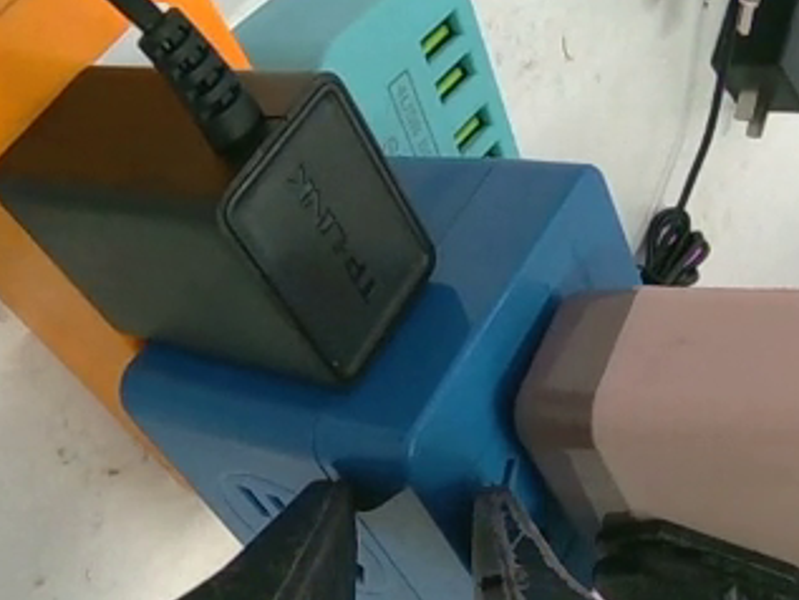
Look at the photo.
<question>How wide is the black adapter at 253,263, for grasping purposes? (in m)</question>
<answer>0.06</answer>
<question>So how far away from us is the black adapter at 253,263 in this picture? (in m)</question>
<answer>0.13</answer>
